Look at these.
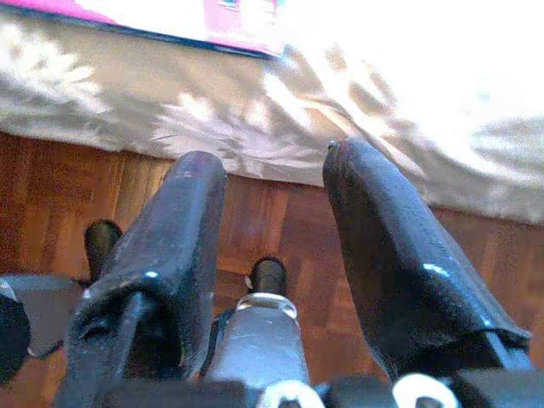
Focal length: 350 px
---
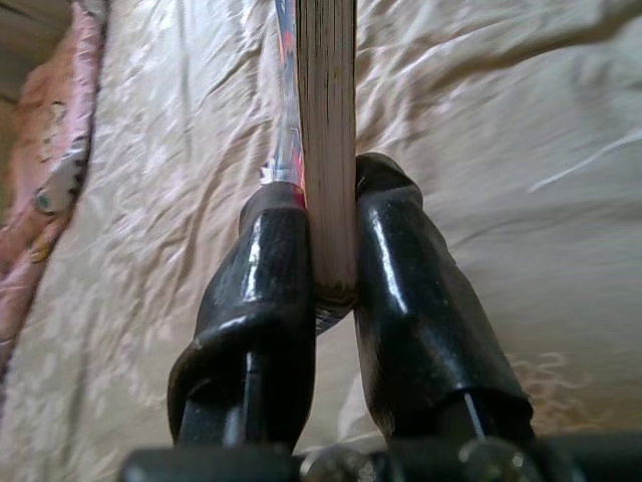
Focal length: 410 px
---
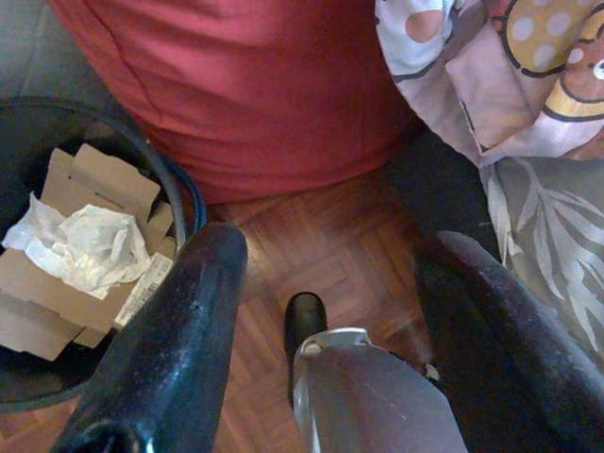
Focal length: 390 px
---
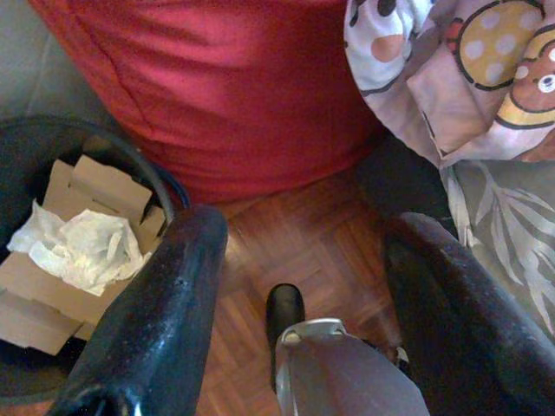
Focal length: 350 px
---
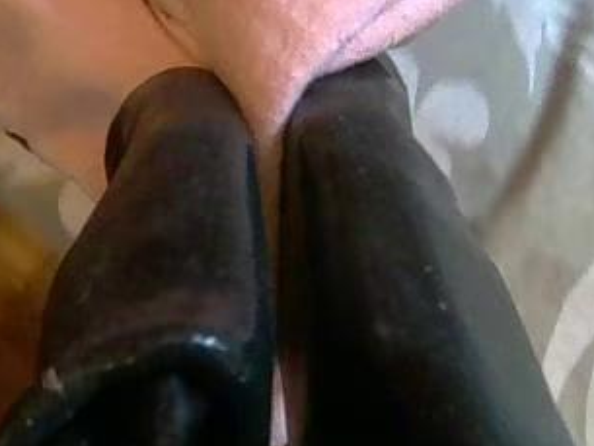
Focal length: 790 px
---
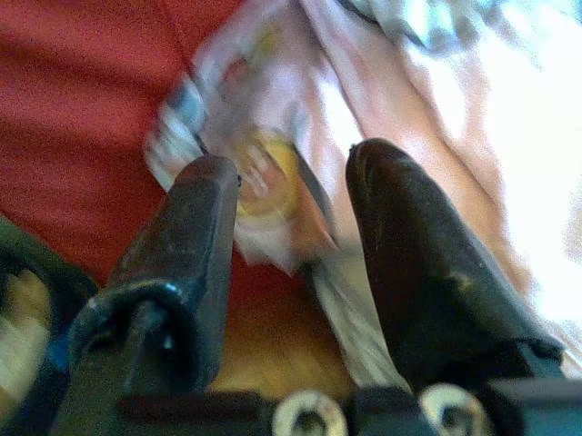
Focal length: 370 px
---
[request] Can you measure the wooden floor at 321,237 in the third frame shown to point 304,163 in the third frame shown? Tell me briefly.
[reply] Around 7.2 inches, point to point.
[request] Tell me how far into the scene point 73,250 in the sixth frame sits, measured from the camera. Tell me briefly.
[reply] Estimated at 18.2 inches.
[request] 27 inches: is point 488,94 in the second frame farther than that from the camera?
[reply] Nope.
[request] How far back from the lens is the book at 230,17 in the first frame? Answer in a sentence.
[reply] I'd estimate 9.9 inches.
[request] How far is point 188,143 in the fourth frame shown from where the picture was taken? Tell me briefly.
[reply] Depth: 15.8 inches.
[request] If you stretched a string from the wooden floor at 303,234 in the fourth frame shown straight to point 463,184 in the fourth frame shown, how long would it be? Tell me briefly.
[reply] Straight line: 12.6 inches.
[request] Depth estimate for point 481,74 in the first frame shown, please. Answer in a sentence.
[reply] It's 10.4 inches away.
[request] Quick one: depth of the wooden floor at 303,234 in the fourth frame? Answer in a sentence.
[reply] I'd say 26.5 inches.
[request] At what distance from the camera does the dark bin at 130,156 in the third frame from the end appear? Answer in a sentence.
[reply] It's about 16.4 inches away.
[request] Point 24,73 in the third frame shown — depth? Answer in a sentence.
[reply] It's about 15.4 inches away.
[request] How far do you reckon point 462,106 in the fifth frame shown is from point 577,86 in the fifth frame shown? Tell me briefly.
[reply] Around 1.6 inches.
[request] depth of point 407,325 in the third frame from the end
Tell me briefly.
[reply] 3.4 inches, roughly.
